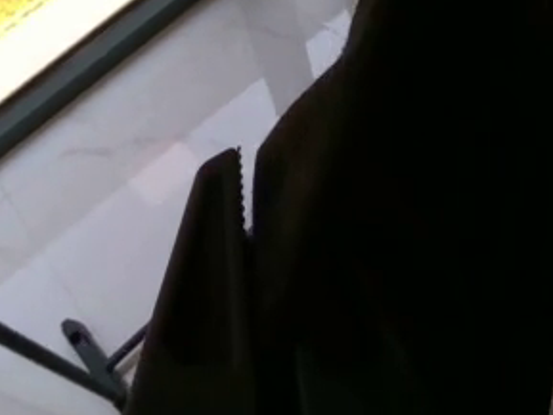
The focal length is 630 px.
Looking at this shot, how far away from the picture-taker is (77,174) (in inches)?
45.90

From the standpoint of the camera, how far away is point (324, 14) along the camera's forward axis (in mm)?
1236

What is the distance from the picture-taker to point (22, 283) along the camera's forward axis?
107.8cm

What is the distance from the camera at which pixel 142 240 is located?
3.557 feet

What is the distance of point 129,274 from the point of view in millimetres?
1059

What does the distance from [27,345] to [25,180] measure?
0.557m

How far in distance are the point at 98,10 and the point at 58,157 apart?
0.337m

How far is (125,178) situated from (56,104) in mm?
239

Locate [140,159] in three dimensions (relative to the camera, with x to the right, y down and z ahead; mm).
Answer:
(-256, -90, 1157)

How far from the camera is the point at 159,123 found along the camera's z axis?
1.189 meters

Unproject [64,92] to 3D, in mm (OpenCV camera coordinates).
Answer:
(-427, -232, 1216)

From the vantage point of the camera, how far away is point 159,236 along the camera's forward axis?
1.085 metres

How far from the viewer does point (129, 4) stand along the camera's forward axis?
127.7 cm

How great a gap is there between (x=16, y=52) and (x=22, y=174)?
26.3cm

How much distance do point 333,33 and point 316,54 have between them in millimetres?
57

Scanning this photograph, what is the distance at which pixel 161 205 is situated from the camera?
3.641 feet

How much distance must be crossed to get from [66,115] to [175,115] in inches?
9.25

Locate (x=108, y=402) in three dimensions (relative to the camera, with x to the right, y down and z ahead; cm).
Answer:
(-26.1, 30.3, 95.5)
